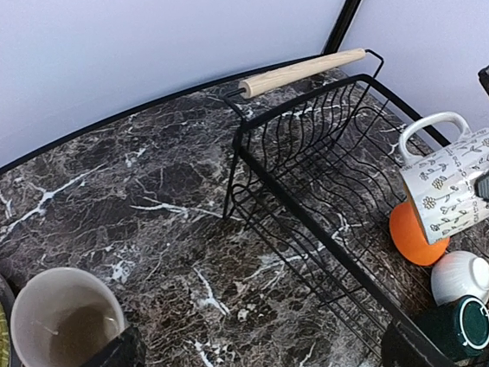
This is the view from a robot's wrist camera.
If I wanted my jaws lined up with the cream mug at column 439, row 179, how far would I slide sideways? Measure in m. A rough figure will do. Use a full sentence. For the fingers to line up with the cream mug at column 439, row 179, the hand should shift 0.17 meters to the right.
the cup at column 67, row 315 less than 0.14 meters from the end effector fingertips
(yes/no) no
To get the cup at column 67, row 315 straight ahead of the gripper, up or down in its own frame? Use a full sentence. For pointing at the cup at column 67, row 315, the required vertical shift in the gripper frame is down.
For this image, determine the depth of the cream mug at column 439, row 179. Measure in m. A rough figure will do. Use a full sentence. The camera sees the cream mug at column 439, row 179 at a depth of 0.24 meters.
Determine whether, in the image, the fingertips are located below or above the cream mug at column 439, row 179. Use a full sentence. In the image, the fingertips are below the cream mug at column 439, row 179.
